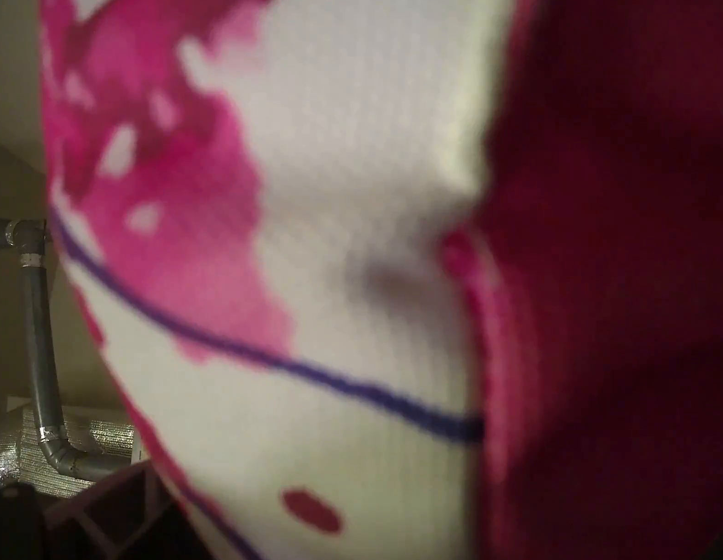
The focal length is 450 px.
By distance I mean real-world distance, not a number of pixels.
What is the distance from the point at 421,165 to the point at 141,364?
0.036 metres

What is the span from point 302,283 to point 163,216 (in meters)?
0.014

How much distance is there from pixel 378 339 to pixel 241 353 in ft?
0.043

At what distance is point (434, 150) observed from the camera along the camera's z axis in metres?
0.034

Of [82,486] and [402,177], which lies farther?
[82,486]

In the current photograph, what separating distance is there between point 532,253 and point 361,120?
0.017 metres

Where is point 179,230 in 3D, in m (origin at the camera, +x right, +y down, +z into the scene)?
(-0.016, -0.004, 0.041)

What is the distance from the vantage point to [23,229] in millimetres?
1714

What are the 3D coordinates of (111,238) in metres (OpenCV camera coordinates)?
(-0.024, -0.004, 0.044)

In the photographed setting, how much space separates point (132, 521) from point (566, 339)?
76mm

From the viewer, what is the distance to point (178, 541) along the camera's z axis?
0.070 m

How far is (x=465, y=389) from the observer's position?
0.121ft

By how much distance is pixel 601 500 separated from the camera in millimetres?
44

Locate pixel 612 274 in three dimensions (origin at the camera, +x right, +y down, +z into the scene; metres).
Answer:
(0.023, -0.001, 0.038)

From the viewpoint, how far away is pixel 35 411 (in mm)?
1557

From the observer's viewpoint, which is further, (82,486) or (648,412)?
(82,486)

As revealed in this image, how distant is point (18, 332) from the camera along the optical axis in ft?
7.133

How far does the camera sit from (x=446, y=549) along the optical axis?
0.042 m

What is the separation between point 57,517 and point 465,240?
0.236 ft

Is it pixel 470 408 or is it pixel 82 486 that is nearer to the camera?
pixel 470 408

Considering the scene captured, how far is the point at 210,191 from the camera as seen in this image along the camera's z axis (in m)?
0.039
